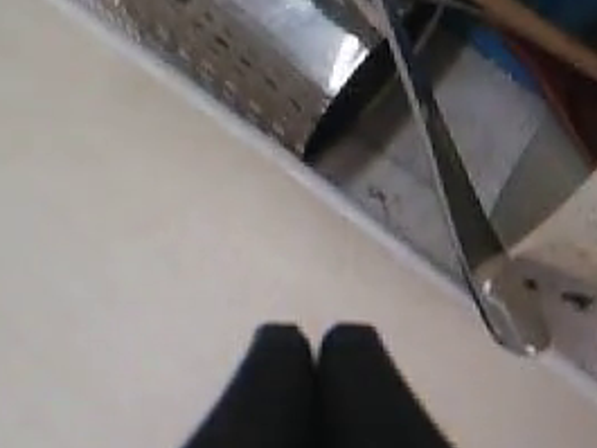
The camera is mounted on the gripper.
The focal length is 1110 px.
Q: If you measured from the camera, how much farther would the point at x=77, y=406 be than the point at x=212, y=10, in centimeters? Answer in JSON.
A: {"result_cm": 5.1}
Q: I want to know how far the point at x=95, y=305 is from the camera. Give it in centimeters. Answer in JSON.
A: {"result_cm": 36.0}
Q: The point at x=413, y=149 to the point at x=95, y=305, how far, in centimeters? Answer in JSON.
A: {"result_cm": 11.3}
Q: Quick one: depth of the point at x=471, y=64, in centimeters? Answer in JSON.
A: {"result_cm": 34.9}
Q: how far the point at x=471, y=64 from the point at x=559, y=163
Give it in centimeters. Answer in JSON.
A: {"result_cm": 4.1}
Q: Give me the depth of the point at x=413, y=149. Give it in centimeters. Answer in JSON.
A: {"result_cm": 35.1}
